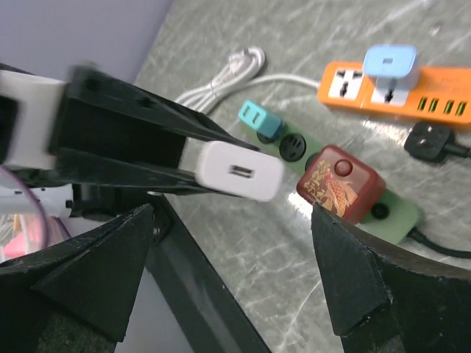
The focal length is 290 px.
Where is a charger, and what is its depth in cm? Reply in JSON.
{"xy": [229, 168], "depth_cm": 16.0}
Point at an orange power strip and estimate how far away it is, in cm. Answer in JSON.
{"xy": [440, 97], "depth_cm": 26.8}
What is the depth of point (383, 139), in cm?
32.3
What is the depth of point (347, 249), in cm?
9.6
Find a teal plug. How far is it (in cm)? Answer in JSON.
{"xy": [262, 120], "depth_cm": 33.5}
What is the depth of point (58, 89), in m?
0.18
